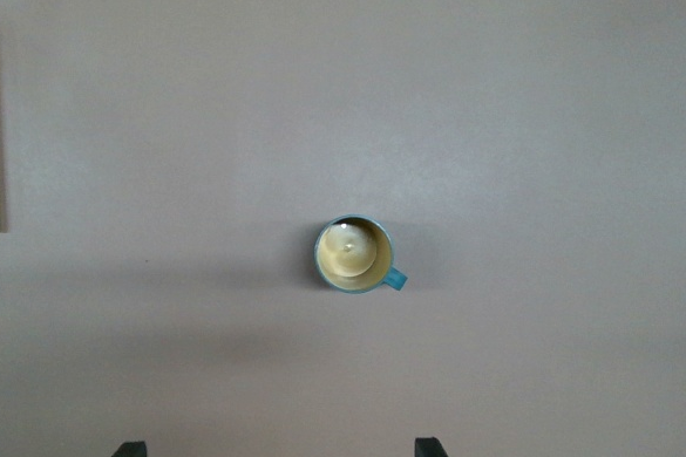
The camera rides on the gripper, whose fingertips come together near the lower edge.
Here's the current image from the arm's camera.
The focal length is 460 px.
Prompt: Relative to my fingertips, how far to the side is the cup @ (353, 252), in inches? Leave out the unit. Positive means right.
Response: 2.5

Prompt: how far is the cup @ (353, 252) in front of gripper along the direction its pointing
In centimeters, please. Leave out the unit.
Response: 41.2

